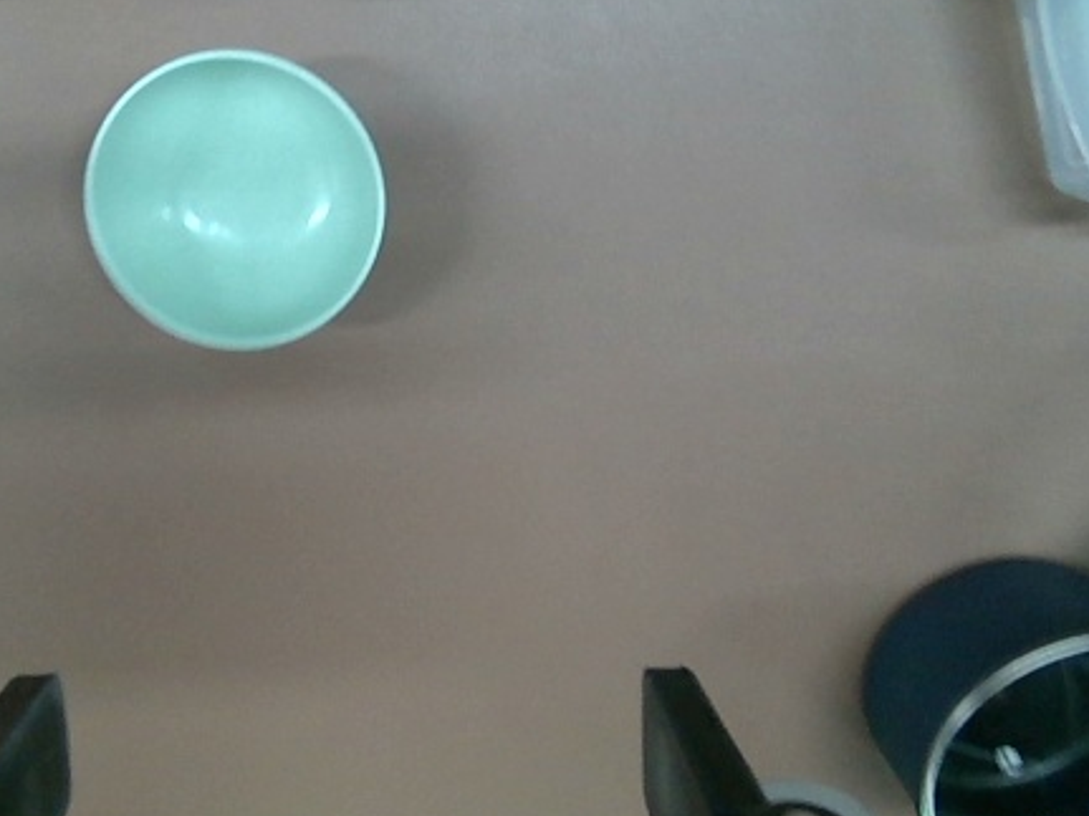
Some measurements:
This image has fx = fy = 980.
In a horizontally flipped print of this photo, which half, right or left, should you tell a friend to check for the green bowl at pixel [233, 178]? right
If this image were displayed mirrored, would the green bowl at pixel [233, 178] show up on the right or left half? right
